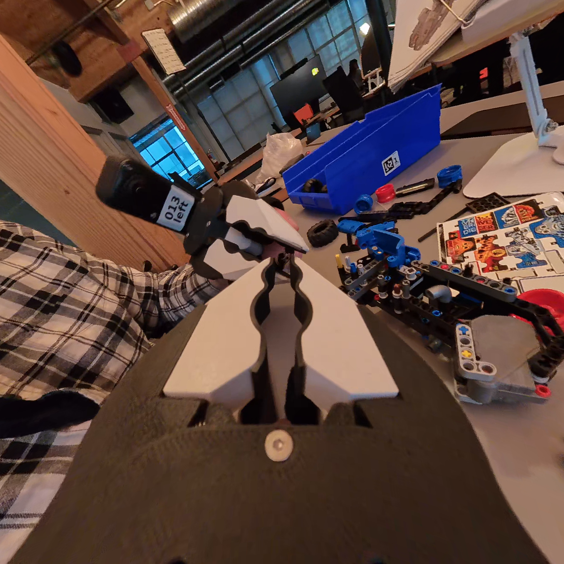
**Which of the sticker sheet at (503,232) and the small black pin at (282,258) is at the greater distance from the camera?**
the sticker sheet

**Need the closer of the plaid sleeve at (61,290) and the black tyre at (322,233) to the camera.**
the plaid sleeve

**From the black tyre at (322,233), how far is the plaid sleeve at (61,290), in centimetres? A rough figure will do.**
about 36 cm

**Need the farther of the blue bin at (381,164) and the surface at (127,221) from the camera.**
the surface at (127,221)

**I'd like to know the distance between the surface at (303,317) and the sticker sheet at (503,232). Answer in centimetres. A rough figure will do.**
about 27 cm

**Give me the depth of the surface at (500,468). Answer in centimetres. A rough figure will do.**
about 13 cm

